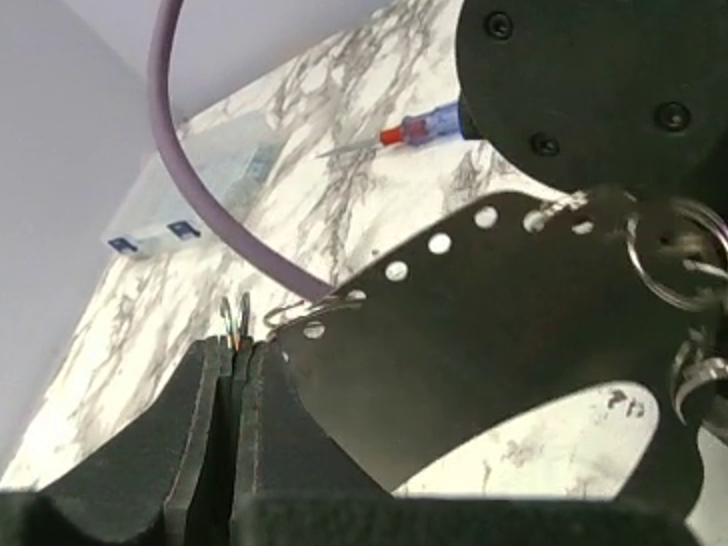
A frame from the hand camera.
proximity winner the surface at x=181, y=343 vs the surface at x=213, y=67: the surface at x=181, y=343
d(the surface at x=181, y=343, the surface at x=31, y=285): 10.1 in
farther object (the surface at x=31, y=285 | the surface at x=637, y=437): the surface at x=31, y=285
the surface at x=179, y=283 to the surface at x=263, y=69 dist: 14.1 in
